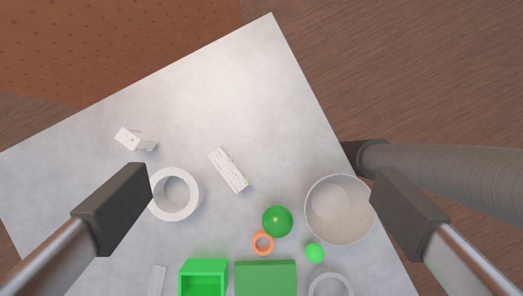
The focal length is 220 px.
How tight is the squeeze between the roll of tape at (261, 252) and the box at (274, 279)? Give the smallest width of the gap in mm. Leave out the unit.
19
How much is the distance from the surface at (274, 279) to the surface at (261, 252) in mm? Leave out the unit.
63
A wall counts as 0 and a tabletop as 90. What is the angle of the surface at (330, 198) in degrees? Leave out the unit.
90
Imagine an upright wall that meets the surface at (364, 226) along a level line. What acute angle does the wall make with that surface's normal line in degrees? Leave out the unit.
76
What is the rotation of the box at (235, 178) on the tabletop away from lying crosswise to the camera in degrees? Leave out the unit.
53
